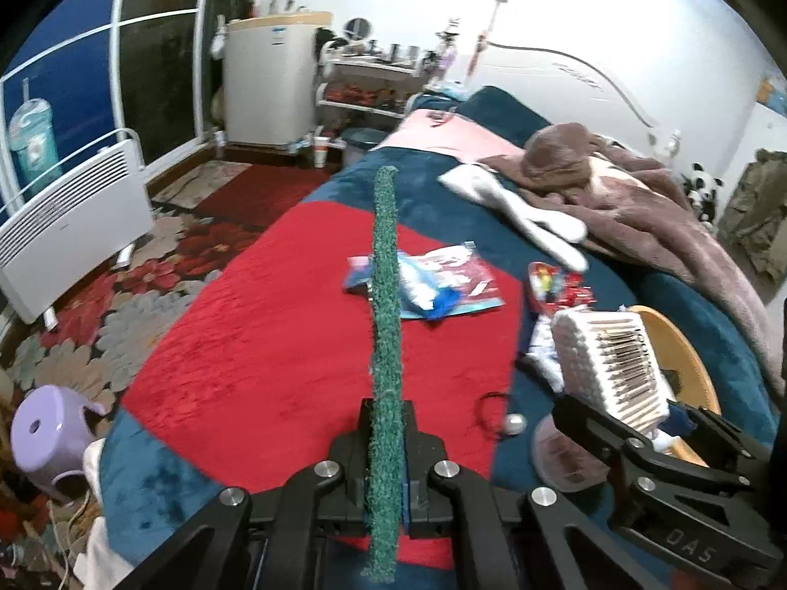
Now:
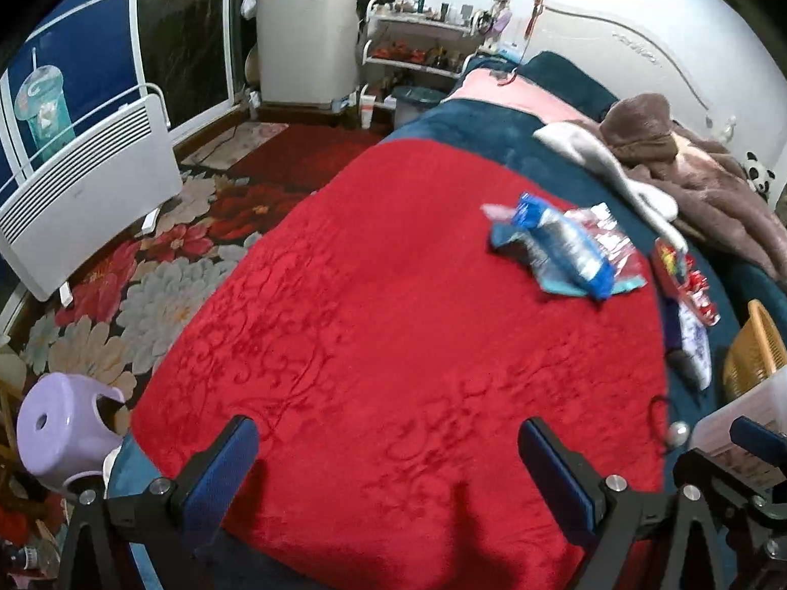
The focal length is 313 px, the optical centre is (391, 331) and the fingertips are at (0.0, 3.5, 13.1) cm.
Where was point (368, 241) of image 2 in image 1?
[268, 289]
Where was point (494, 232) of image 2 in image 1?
[348, 278]
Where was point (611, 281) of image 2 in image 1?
[452, 305]
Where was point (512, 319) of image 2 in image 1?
[351, 338]
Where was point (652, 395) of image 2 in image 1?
[485, 391]
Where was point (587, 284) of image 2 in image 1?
[420, 310]
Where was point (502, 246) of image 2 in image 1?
[351, 288]
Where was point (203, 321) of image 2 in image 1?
[166, 346]
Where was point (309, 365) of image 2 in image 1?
[224, 369]
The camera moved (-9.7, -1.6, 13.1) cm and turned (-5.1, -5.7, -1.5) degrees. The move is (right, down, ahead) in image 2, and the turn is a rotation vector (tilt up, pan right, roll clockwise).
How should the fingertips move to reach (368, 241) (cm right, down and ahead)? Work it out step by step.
In image 1: (268, 289)
Lens distortion: too large to triangulate
Depth ~ 23.9 cm
Right of the camera ~ -1.9 cm
Down from the camera ~ -7.1 cm
From the fingertips = (right, down, depth) - fingertips = (-1.9, -7.1, 23.9) - (0.0, 3.5, 13.1) = (-1.9, -10.6, 10.8) cm
Is that point where the fingertips would close? no
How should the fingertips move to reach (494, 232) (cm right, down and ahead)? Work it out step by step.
In image 1: (348, 278)
Lens distortion: too large to triangulate
Depth ~ 24.3 cm
Right of the camera ~ 8.6 cm
Down from the camera ~ -8.3 cm
From the fingertips = (right, down, depth) - fingertips = (8.6, -8.3, 24.3) - (0.0, 3.5, 13.1) = (8.6, -11.8, 11.2) cm
Is that point where the fingertips would close? no
